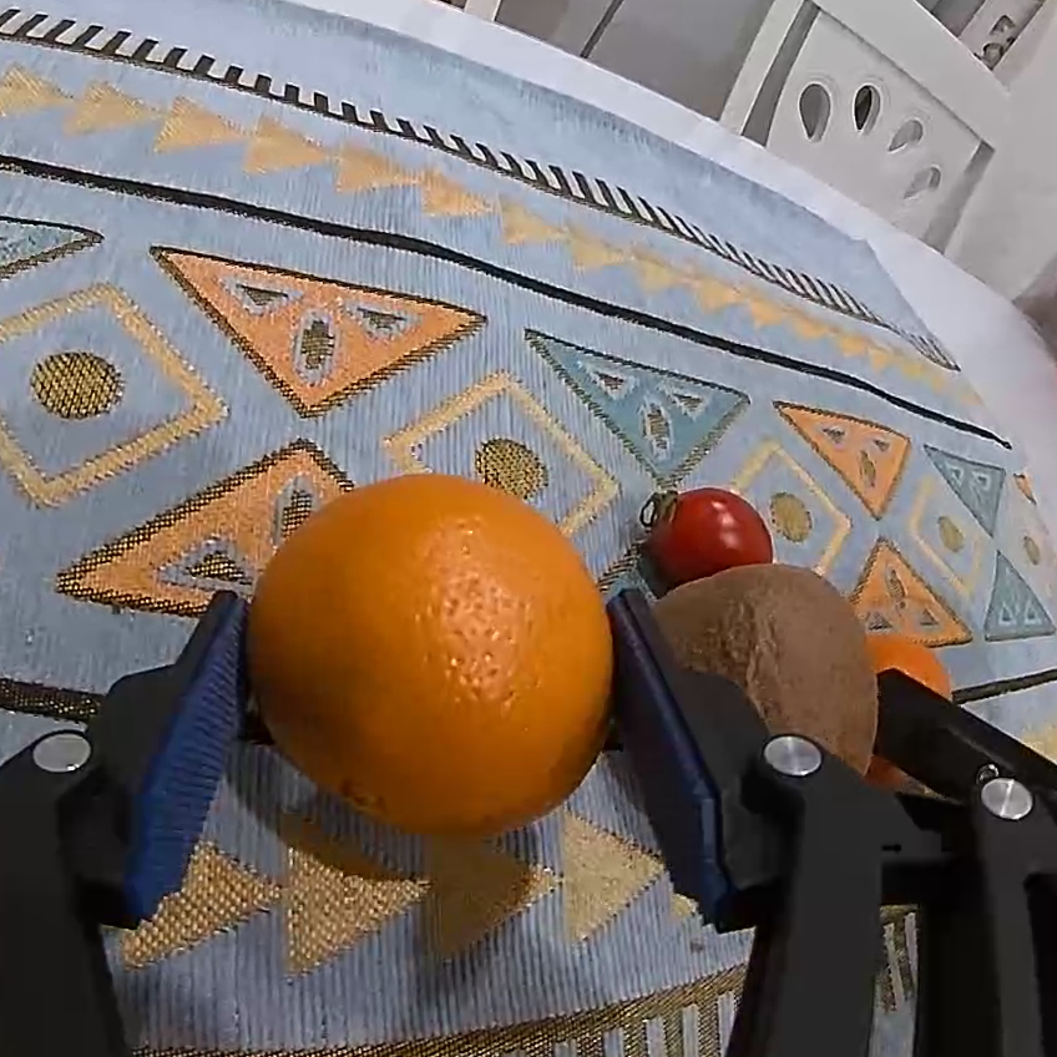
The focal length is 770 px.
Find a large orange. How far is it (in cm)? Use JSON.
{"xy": [425, 627], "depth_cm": 9.2}
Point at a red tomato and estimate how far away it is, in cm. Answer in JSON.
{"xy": [696, 531], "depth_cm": 17.2}
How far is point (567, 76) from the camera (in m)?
0.39
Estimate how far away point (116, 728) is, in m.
0.08
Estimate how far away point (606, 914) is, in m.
0.12
